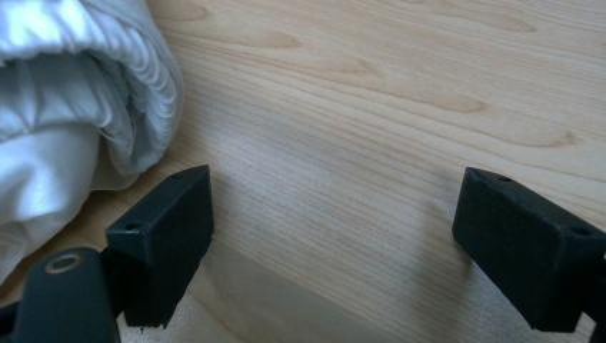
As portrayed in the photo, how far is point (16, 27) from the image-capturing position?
0.062 m

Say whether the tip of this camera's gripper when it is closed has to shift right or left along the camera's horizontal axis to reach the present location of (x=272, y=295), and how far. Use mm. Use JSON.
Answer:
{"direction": "left", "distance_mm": 18}

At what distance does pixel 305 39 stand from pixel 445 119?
0.239ft

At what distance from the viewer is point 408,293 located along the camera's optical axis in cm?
9.4

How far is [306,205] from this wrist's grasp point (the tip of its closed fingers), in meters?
0.010

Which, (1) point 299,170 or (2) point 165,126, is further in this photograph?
(1) point 299,170

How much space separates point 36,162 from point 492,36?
0.181m

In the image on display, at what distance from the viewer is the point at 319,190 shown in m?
0.110

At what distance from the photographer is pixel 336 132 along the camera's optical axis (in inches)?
4.79

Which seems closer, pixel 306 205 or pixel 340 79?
pixel 306 205

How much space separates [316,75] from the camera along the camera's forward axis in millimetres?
136

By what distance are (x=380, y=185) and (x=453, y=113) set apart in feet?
0.152

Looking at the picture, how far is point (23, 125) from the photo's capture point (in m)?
0.068

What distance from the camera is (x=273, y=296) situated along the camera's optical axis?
0.308ft

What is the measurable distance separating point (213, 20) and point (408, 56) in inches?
3.75

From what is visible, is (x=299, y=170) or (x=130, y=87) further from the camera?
(x=299, y=170)

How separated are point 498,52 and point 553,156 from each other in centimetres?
5.6

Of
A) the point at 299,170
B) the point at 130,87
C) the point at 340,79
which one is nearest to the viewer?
the point at 130,87

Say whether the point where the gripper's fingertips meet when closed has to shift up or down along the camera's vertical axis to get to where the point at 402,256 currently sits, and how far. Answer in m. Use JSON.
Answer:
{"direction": "down", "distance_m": 0.021}

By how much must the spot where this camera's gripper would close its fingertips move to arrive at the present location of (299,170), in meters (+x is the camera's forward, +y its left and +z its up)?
(0.001, 0.010, 0.007)

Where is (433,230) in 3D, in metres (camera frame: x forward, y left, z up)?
(0.103, -0.044, -0.020)

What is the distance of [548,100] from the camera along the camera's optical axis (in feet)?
0.423

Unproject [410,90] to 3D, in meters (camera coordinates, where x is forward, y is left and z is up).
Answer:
(0.132, -0.046, 0.034)

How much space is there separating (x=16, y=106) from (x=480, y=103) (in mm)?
150

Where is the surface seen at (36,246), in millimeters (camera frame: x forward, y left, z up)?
(91, 78, -22)

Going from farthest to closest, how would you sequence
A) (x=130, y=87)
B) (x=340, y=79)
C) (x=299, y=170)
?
(x=340, y=79)
(x=299, y=170)
(x=130, y=87)

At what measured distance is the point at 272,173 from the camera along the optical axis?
0.113 metres
